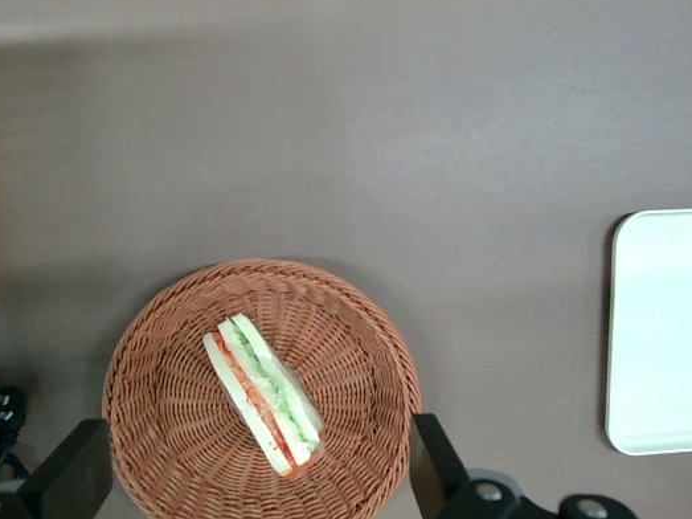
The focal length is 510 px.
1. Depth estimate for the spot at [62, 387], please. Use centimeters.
50.2 centimeters
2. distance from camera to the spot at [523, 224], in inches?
20.8 inches
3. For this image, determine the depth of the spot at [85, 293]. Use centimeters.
49.1 centimeters
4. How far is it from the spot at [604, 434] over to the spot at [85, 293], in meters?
0.566 meters
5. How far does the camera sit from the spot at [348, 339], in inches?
20.1 inches
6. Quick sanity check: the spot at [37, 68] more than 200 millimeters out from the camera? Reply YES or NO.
YES
